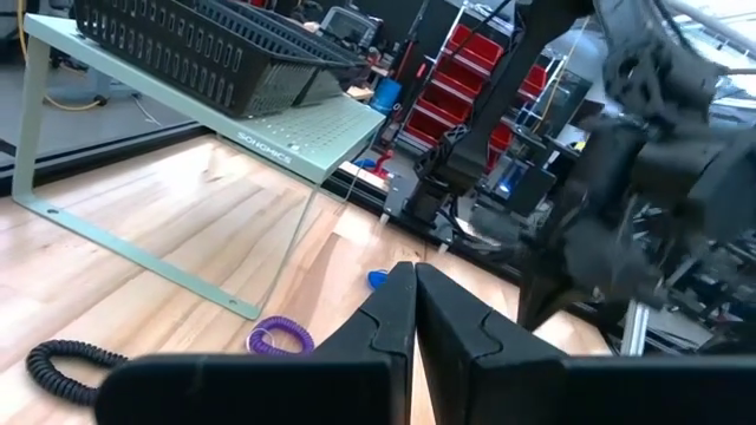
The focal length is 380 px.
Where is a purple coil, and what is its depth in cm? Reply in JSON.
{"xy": [277, 322], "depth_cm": 32.8}
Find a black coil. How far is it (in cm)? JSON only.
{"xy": [66, 388], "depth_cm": 21.3}
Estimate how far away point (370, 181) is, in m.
0.70
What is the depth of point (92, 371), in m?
0.23
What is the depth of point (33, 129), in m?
0.30
